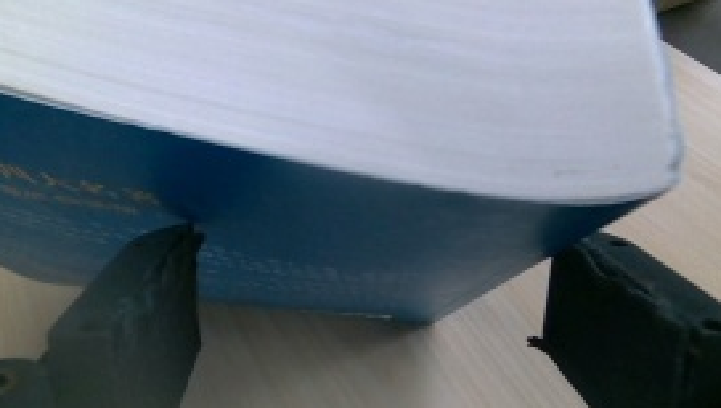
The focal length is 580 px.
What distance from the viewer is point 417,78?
0.081 metres

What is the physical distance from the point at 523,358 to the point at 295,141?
0.236 metres

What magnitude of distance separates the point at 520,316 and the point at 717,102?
25.7 cm

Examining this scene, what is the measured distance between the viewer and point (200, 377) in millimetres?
263

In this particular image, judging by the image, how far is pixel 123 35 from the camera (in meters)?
0.075

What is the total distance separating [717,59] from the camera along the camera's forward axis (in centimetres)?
168.3

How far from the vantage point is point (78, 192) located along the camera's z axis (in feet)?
0.324

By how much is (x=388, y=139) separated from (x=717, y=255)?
32.0 centimetres

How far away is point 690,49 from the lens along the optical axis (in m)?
1.709

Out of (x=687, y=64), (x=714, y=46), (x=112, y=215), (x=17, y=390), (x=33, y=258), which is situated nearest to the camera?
(x=17, y=390)

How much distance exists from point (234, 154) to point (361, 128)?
17 mm

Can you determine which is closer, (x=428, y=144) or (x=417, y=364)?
(x=428, y=144)

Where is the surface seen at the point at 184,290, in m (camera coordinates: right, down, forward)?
(-0.028, 0.014, 0.089)

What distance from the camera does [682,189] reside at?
0.365 m

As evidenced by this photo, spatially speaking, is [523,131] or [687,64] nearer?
[523,131]

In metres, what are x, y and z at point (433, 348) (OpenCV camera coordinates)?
(0.035, 0.070, 0.279)

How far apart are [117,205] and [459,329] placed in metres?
0.215

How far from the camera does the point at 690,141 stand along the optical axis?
39.9cm

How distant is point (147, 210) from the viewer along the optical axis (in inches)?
4.07

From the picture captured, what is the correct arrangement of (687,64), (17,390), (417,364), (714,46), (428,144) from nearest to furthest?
1. (17,390)
2. (428,144)
3. (417,364)
4. (687,64)
5. (714,46)

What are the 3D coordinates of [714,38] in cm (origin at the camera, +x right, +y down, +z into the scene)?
(102.4, -48.0, 175.7)

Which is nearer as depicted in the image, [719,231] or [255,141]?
[255,141]
